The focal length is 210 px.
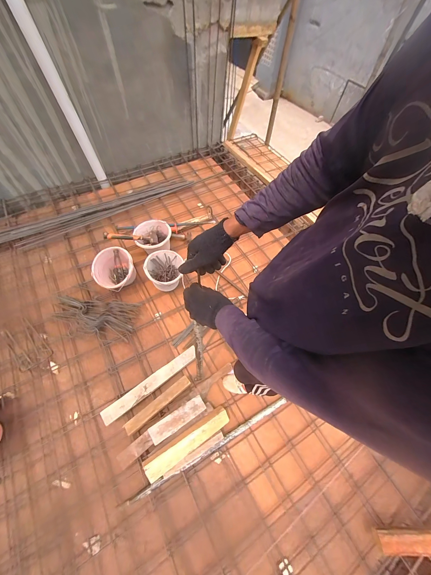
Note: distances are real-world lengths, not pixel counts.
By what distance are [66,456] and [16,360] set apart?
60.6cm

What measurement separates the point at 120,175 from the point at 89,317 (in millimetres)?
1517

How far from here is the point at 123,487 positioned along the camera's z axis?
933mm

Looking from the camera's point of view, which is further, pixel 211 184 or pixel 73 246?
pixel 211 184

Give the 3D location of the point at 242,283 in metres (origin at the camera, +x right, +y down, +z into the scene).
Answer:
(0.186, -0.031, 1.466)

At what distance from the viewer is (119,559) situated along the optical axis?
0.844 meters

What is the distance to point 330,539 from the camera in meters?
0.851

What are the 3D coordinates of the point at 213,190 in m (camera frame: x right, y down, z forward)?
(-0.015, -0.902, 2.015)

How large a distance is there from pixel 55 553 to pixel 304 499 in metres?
1.048

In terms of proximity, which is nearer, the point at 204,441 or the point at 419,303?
the point at 419,303

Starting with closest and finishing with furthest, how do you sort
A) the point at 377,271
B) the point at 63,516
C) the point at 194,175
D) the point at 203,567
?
1. the point at 377,271
2. the point at 203,567
3. the point at 63,516
4. the point at 194,175

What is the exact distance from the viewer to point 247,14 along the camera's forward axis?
5.940ft

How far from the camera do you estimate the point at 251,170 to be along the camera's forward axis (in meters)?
2.145

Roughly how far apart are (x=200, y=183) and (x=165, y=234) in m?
0.793

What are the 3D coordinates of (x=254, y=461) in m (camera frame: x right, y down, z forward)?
(0.182, 0.819, 0.986)

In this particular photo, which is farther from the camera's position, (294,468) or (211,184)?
(211,184)

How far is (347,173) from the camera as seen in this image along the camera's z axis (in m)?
0.333

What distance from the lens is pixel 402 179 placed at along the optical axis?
18.9 cm

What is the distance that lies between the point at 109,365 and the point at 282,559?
1.148 m

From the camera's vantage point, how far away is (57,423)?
1.060 meters

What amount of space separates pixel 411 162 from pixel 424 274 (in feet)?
0.339

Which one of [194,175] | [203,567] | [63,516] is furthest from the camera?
[194,175]

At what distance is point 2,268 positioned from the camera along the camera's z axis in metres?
1.542
